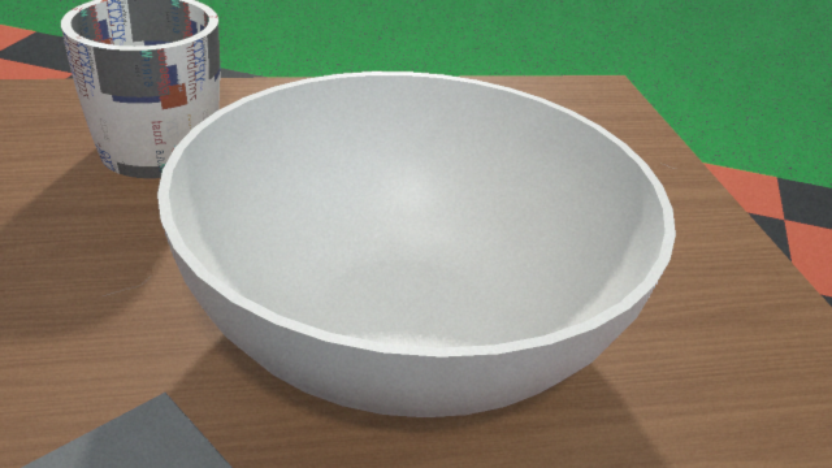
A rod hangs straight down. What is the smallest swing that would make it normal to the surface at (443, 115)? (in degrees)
72°
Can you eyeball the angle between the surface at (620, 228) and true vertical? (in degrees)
20°
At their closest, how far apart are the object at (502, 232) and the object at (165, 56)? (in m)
0.049 meters
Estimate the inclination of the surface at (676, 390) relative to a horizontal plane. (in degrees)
0°
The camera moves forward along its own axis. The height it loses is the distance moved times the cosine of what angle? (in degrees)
54°
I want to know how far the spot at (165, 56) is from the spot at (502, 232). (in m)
0.147 meters
